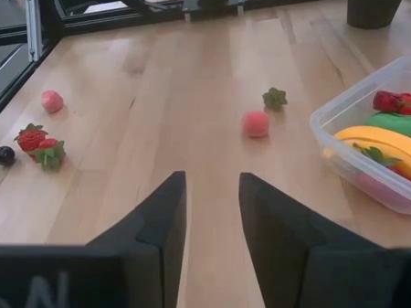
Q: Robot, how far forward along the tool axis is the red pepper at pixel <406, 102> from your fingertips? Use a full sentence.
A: The axial distance from the jaws to the red pepper at pixel <406, 102> is 19.1 centimetres.
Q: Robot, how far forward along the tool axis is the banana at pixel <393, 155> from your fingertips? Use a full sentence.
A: The axial distance from the jaws to the banana at pixel <393, 155> is 13.7 centimetres.
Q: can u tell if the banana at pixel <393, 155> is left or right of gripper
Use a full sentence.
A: Horizontally, the banana at pixel <393, 155> is offset from the gripper to the right.
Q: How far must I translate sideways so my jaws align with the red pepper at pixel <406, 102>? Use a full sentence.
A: In the left-right direction, the red pepper at pixel <406, 102> is displaced from the claw by 21.0 centimetres to the right.
